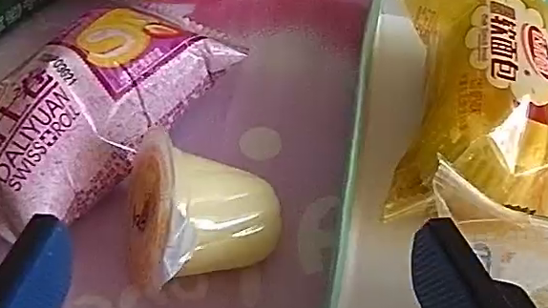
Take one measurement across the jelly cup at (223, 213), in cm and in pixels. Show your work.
Real span ≈ 4.2 cm
Edge pixels: (130, 213), (280, 213)
Span in pixels = 280 − 130 = 150 px
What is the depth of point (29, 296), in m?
0.088
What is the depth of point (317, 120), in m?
0.206
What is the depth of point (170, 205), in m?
0.144
